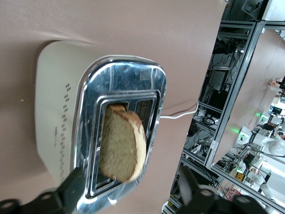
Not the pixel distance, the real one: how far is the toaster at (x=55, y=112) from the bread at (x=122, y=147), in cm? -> The distance is about 10.2 centimetres.
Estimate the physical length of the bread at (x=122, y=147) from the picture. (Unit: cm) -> Around 10.2 centimetres, longest side.
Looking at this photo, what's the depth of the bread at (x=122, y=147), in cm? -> Estimated at 21.6 centimetres.
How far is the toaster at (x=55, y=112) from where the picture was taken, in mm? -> Looks like 229 millimetres.
